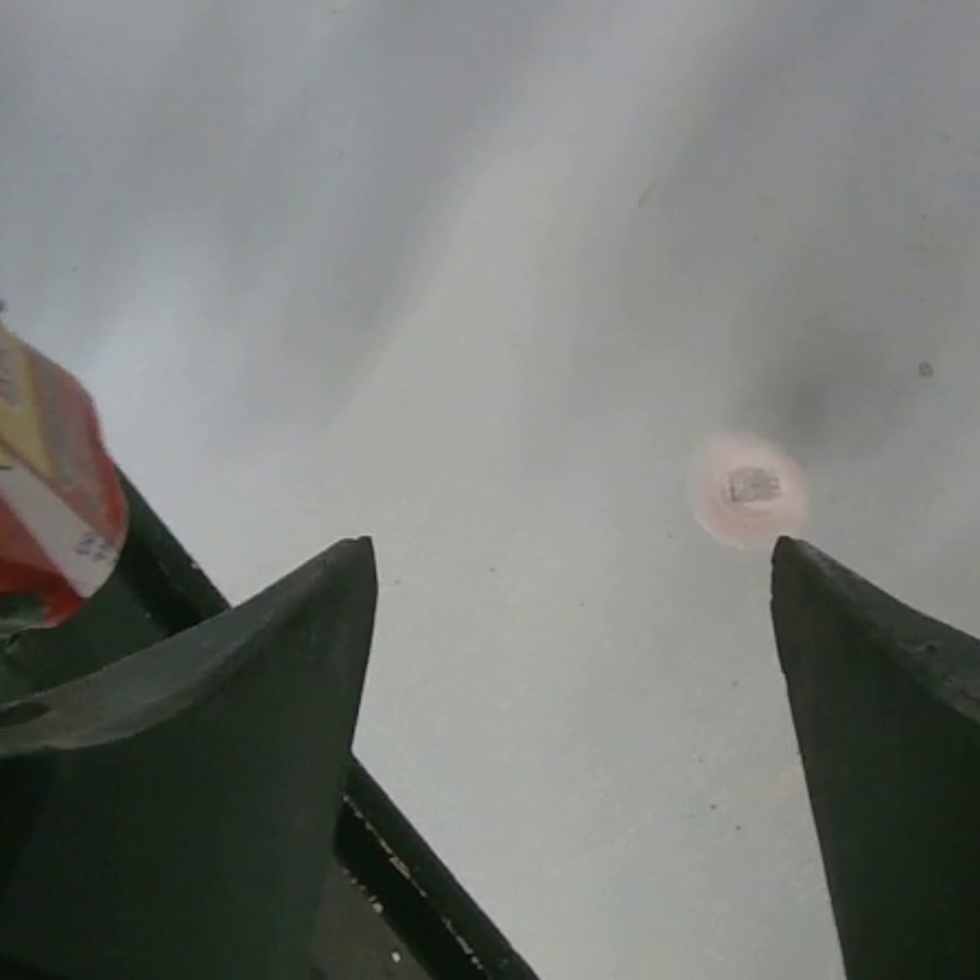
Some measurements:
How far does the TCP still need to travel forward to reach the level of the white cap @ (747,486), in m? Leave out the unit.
0.085
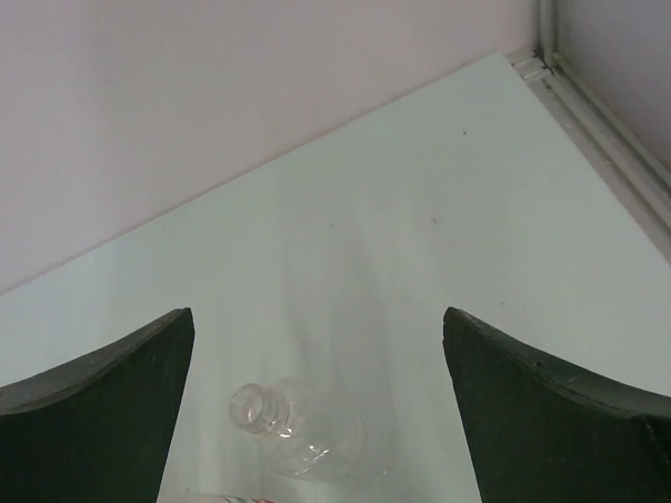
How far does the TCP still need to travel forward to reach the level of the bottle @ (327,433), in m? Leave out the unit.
0.066
